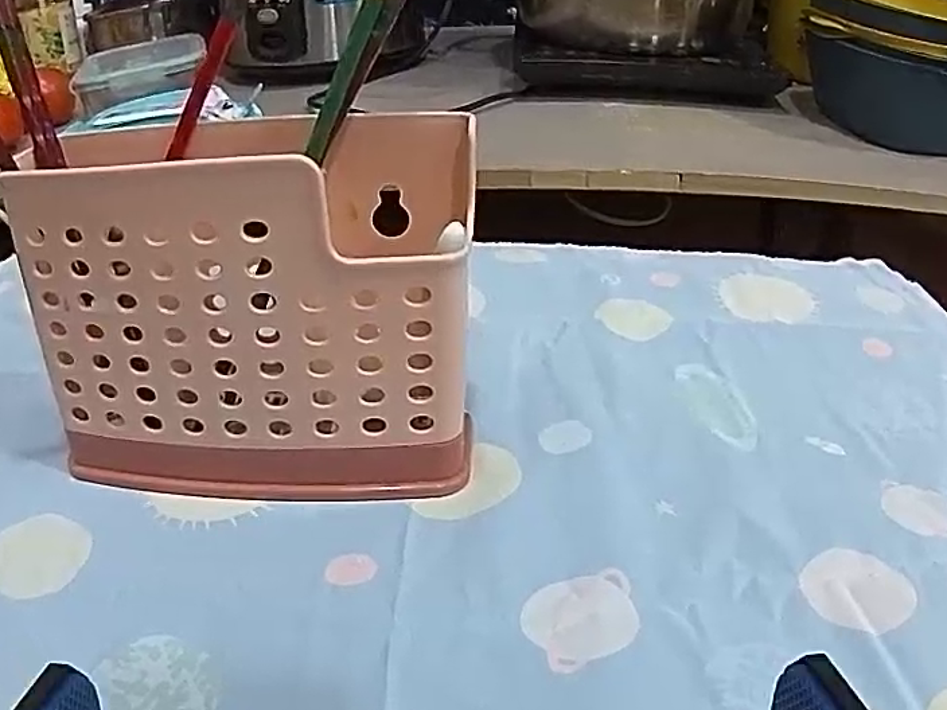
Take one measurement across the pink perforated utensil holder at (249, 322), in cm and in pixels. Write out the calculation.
Physical size ≈ 16.0 cm
Opposite edges: (237, 121), (237, 496)
Size in the image = 496 − 121 = 375 px
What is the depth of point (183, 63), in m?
0.770
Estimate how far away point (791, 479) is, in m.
0.346
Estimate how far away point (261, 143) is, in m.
0.326
